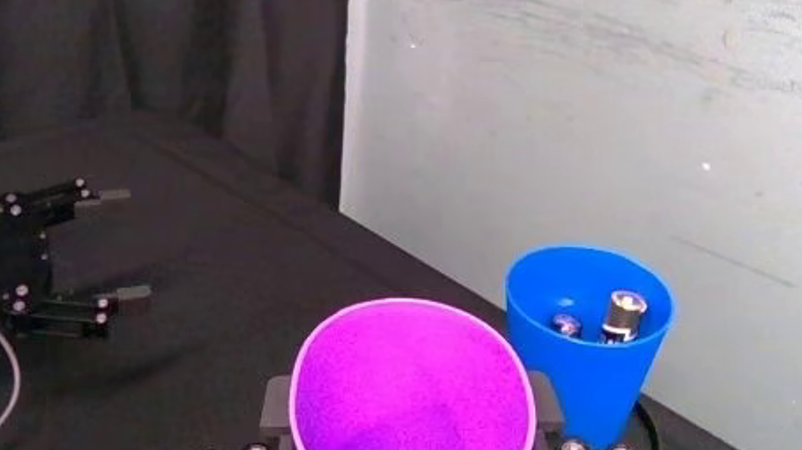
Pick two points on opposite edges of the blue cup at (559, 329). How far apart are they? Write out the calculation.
Physical span ≈ 5.6 cm
Opposite edges: (505, 305), (648, 370)
Span in pixels = sqrt((648 - 505)^2 + (370 - 305)^2) = 157 px
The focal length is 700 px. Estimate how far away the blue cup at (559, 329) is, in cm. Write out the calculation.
Distance from the camera = focal length * physical span / span in pixels = 700 * 5.6 / 157 = 25.0 cm
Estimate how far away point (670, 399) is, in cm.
80.1
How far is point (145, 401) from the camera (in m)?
0.453
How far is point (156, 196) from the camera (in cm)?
69.3
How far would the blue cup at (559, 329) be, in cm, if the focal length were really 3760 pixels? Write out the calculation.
Distance from the camera = focal length * physical span / span in pixels = 3760 * 5.6 / 157 = 134.1 cm
